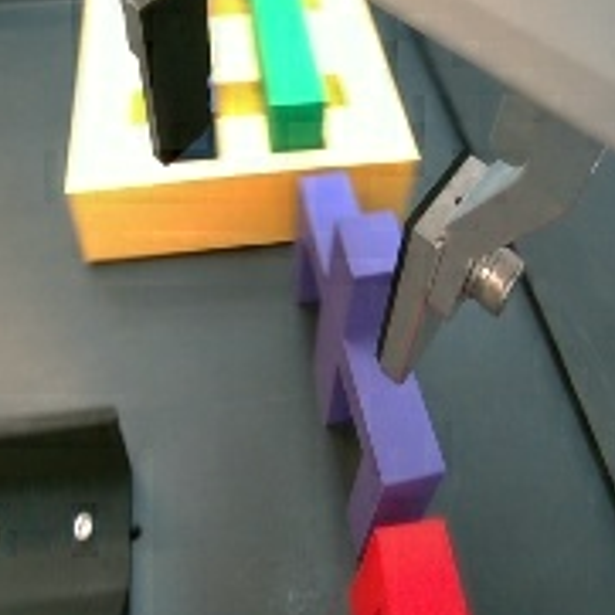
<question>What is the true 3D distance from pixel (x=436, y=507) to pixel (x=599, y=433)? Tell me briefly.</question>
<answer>Best guess: 10.4 centimetres.</answer>
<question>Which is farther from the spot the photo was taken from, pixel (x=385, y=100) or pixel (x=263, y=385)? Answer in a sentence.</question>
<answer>I'd go with pixel (x=385, y=100).</answer>
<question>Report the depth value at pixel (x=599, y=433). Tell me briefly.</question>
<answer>Roughly 32.6 centimetres.</answer>
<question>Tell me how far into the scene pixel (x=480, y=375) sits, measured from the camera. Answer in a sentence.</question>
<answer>It's 35.2 centimetres away.</answer>
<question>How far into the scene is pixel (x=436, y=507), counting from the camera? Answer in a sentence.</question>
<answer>It's 30.5 centimetres away.</answer>
